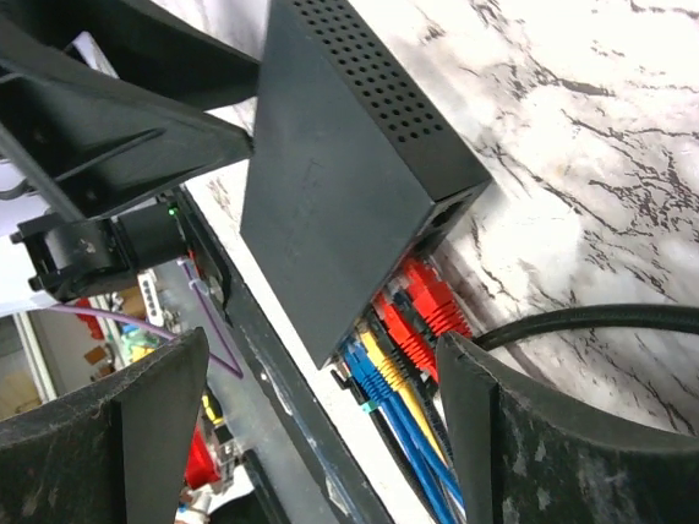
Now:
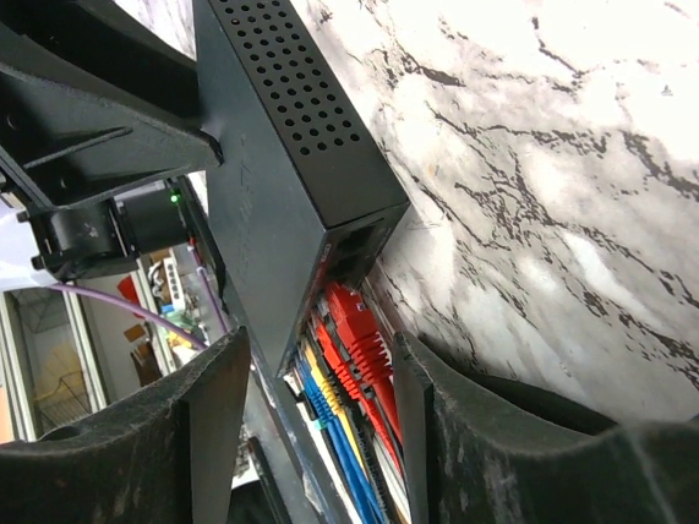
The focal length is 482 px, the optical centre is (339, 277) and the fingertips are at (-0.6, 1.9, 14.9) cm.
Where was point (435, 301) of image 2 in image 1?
[547, 288]
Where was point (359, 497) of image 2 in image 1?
[422, 469]
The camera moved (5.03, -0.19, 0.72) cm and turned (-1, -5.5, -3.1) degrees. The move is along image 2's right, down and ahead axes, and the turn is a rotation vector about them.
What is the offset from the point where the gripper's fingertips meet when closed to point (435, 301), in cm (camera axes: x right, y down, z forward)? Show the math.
In image 1: (547, 288)
Lens distortion: small
Without the rotation = (547, 288) rotated by (1, 5.5, 3.1) degrees = (604, 293)
Disparity in x = 604 - 435 = 169 px
Pixels from centre = 604 - 339 = 265 px
Depth = (focal length × move right - pixels from centre × move ahead) / disparity = (482 × 5.03 - 265 × 0.72) / 169 = (2424.46 - 190.8) / 169 = 2233.66 / 169 = 13.2 cm
Right of the camera = (x - centre x) × depth / focal length = (435 - 339) × 13.2 / 482 = 2.6 cm
Down from the camera = (y - centre y) × depth / focal length = (301 - 277) × 13.2 / 482 = 0.7 cm
Offset = (right, down, depth) - fingertips = (2.6, 0.7, 13.2) - (-0.6, 1.9, 14.9) = (3.2, -1.2, -1.7) cm
Would closing now pinch that exact spot? no
